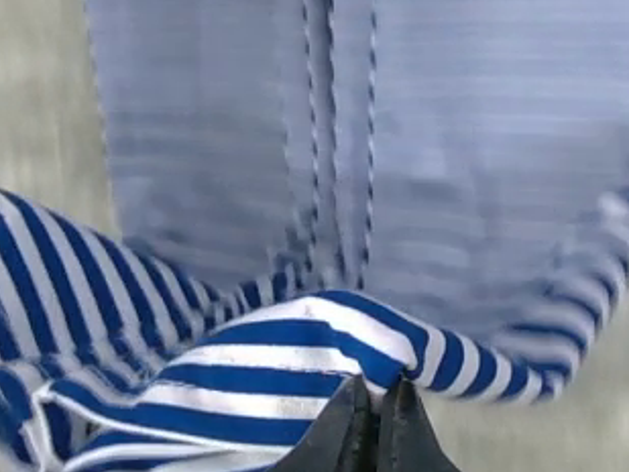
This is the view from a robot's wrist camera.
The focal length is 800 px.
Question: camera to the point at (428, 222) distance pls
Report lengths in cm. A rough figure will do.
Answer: 24 centimetres.

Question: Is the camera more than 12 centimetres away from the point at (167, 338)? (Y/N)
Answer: Y.

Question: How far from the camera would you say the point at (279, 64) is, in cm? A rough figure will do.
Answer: 26 centimetres.

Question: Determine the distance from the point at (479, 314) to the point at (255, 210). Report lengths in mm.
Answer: 88 millimetres.

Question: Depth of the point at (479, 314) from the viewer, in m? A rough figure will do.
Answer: 0.23 metres.

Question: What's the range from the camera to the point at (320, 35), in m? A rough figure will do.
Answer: 0.25 metres.

